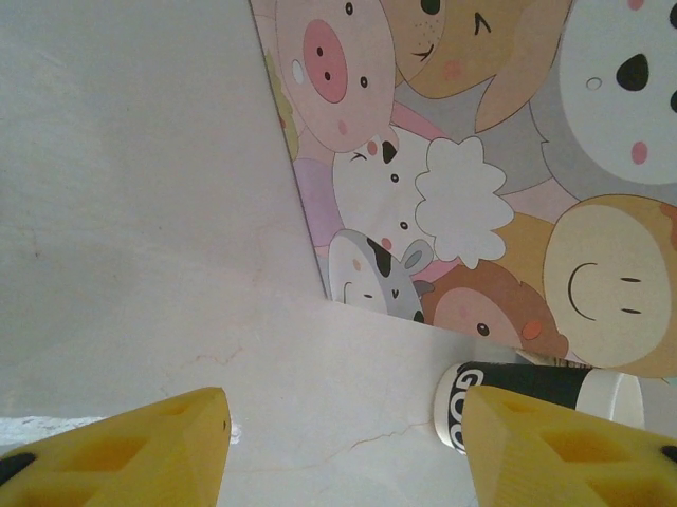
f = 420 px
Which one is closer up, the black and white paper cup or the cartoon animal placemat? cartoon animal placemat
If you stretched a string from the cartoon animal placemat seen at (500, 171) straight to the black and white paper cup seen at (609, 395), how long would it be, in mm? 155
